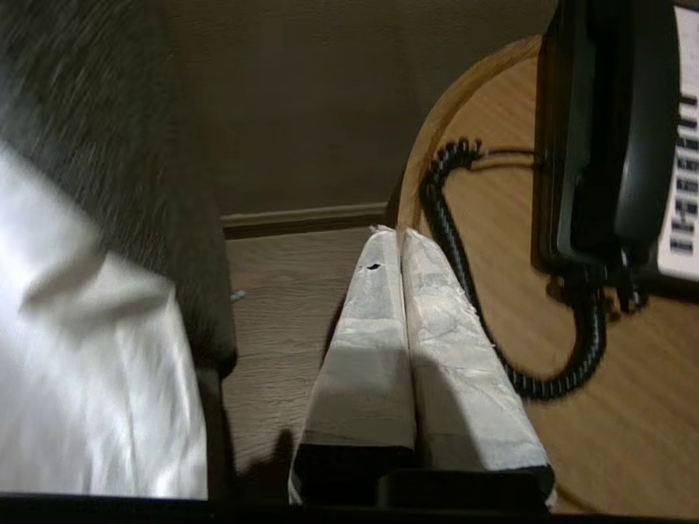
> From where this photo was taken, how far away is point x=398, y=69? Tell me briefly.
Seen from the camera, point x=398, y=69 lies at a depth of 21.1 in.
> Tell me if point x=668, y=271 is beyond 5 in from the camera.
Yes
> how far is it point x=140, y=113 to point x=117, y=340
Tell me briefly.
Straight-line distance, point x=140, y=113 to point x=117, y=340: 5.3 in.
> checking depth order, point x=597, y=226 or point x=117, y=340 nearer the camera? Tell me briefly.
Comparing how far point x=597, y=226 and point x=117, y=340 are from the camera, the nearer is point x=117, y=340.
> What's the depth to point x=140, y=113? Tell me briefly.
Point x=140, y=113 lies at roughly 10.8 in from the camera.
